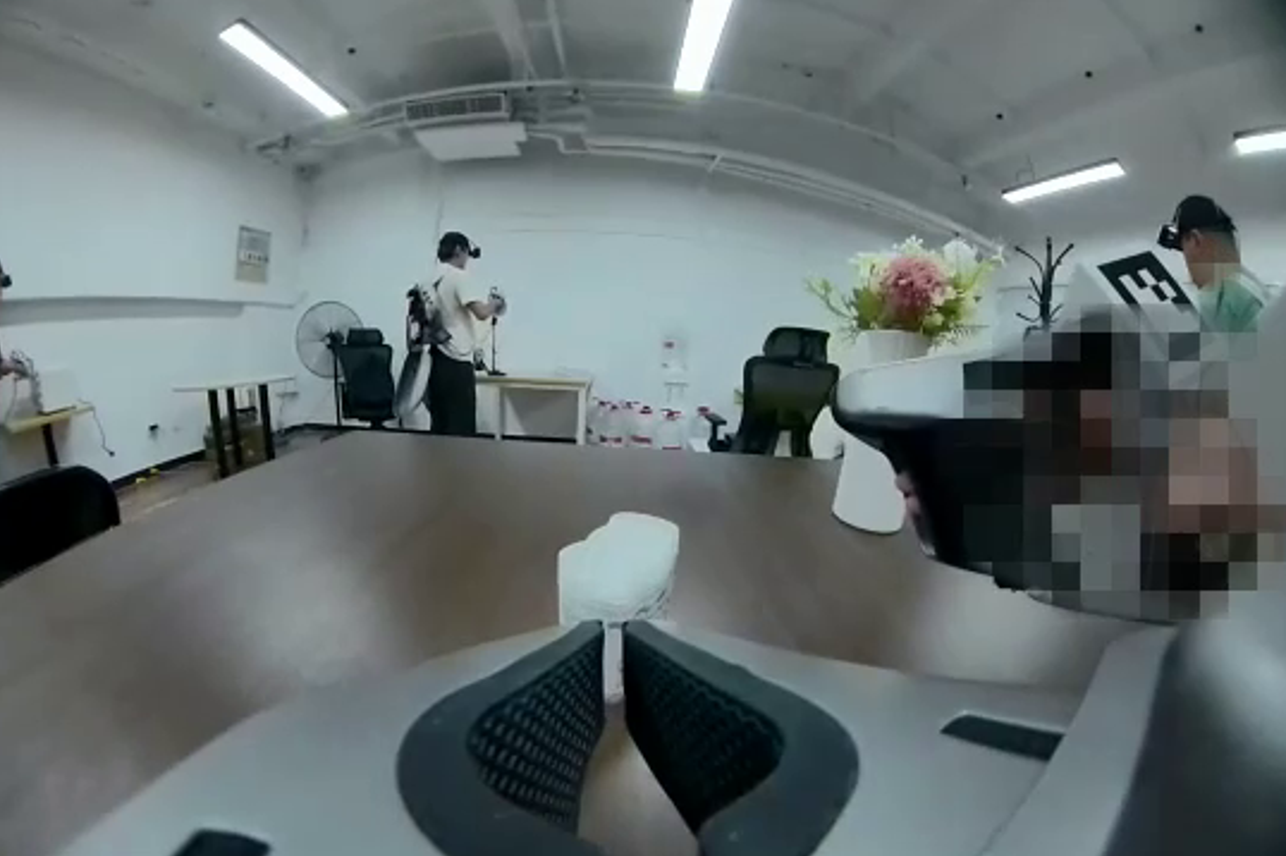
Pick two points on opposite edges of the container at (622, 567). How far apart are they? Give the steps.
Actual span ≈ 5.6 cm
Opposite edges: (558, 570), (675, 570)
Apparent span = 675 − 558 = 117 px
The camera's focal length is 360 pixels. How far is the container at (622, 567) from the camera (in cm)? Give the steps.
Distance = focal length × actual span / apparent span = 360 × 5.6 / 117 = 17.2 cm
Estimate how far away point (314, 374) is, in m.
2.792
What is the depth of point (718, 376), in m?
3.142
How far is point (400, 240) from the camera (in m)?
2.886
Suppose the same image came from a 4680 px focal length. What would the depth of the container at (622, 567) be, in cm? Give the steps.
Distance = focal length × actual span / apparent span = 4680 × 5.6 / 117 = 224.0 cm
